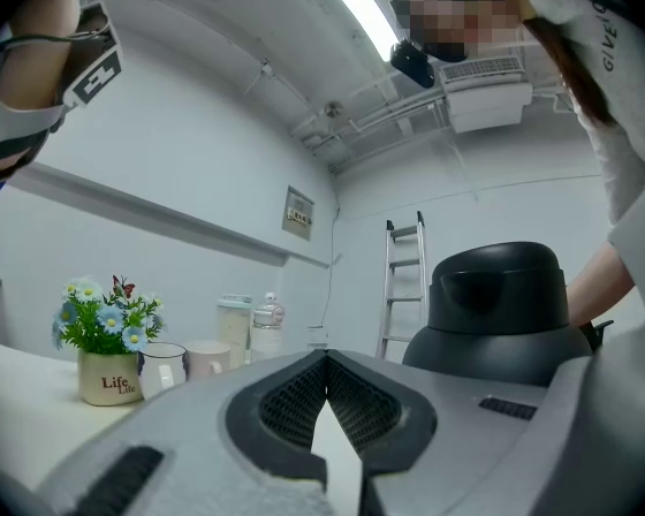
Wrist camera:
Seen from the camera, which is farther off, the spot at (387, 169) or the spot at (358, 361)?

It's the spot at (387, 169).

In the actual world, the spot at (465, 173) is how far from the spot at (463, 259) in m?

That's roughly 2.40 m.

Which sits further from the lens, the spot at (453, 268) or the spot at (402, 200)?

My answer is the spot at (402, 200).

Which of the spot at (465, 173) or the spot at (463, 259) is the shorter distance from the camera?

That would be the spot at (463, 259).

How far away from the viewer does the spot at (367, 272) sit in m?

Somewhere near 2.06 m.

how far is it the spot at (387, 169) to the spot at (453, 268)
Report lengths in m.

Just about 2.66 m.

